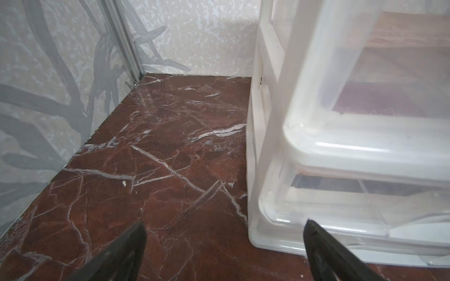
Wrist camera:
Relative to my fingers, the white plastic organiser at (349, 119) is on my right.
